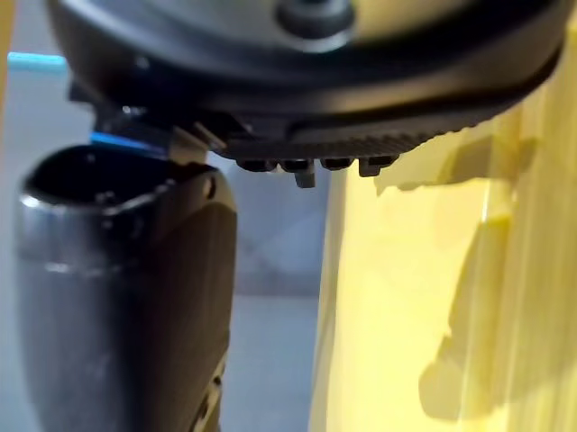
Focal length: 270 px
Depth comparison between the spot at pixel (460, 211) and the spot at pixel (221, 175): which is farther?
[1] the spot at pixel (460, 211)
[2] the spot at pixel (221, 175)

1

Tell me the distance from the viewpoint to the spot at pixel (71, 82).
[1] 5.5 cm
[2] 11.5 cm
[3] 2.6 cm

1

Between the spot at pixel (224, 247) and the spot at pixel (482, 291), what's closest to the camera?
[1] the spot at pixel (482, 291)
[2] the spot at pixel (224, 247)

2

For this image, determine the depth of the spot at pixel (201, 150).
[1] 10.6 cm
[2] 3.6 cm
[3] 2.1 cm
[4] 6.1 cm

4

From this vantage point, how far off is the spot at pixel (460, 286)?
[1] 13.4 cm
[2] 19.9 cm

1

